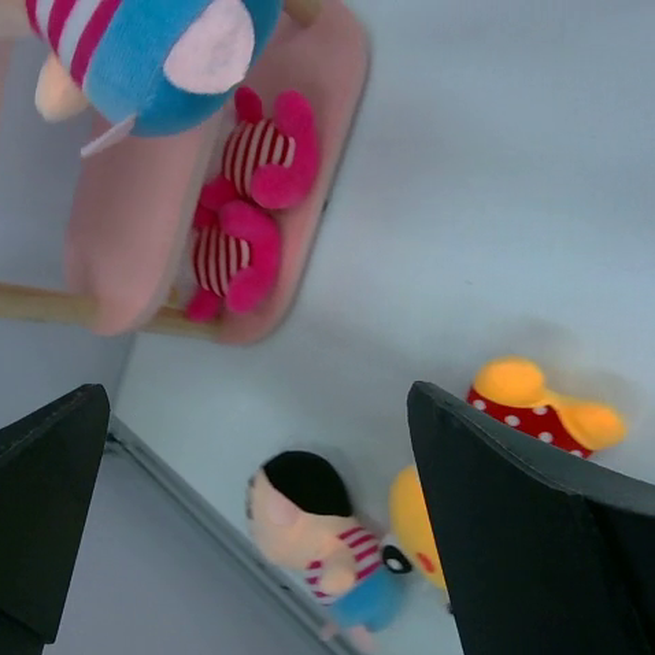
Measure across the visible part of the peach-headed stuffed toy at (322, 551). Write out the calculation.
True size: about 16.0 cm
Edges: (268, 462), (371, 632)
Apparent size = sqrt((371 - 268)^2 + (632 - 462)^2) = 199 px
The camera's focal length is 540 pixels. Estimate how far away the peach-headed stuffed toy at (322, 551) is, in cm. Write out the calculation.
Depth = focal length * true size / apparent size = 540 * 16.0 / 199 = 43.4 cm
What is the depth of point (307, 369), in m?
0.572
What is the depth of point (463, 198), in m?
0.471
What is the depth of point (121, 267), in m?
0.481
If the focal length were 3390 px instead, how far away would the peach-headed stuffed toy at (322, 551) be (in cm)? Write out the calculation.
Depth = focal length * true size / apparent size = 3390 * 16.0 / 199 = 272.6 cm
